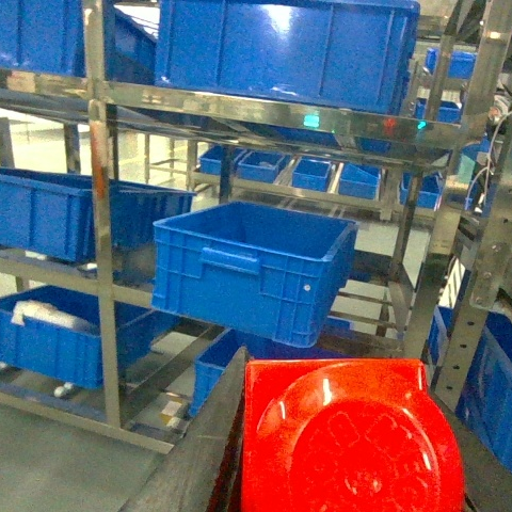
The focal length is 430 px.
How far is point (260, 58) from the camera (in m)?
0.75
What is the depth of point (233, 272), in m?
0.74
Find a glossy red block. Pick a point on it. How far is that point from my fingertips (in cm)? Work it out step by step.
Where the fingertips would meet: at (315, 362), depth ≈ 10.1 cm
Glossy red block: at (350, 437), depth ≈ 6.3 cm
Forward = object depth − fingertip depth = 6.3 − 10.1 = -3.8 cm
Right of the fingertips ≈ 0.2 cm
Down from the fingertips ≈ 0.3 cm
Total distance = √(forward² + right² + down²) = √((-3.8)² + 0.2² + 0.3²) = 3.8 cm
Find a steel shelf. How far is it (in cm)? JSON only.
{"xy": [101, 213], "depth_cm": 86.3}
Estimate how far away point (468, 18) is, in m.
1.15
